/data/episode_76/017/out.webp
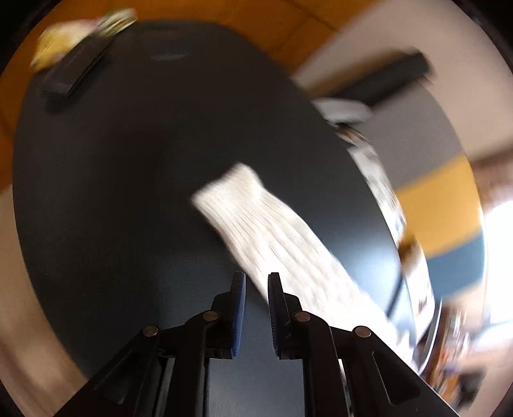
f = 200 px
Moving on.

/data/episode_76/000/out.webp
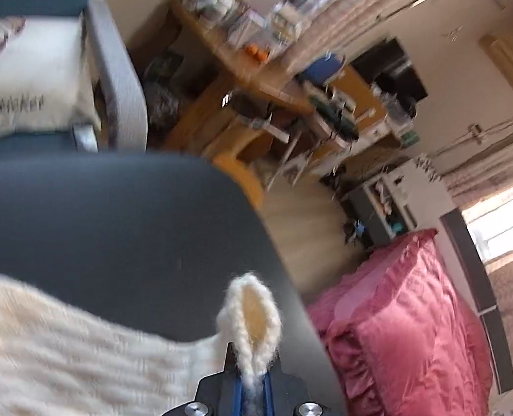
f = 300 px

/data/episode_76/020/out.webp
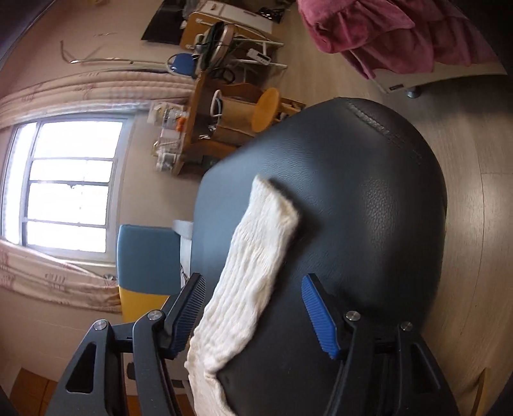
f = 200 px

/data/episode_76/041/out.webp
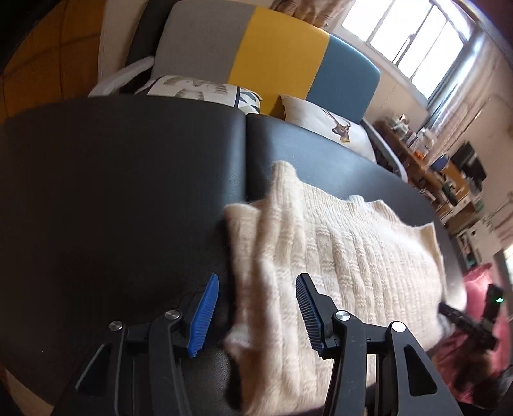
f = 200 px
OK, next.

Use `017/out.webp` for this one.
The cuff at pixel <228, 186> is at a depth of 8.1 inches.
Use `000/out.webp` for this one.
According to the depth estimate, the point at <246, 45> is 37.6 inches from the camera.
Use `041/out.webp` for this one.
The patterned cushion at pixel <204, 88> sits 22.6 inches from the camera.
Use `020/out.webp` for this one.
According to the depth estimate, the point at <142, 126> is 44.6 inches from the camera.
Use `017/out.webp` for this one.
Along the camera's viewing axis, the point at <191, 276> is 6.8 inches out.
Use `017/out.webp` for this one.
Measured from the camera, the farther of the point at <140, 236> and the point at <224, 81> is the point at <224, 81>.
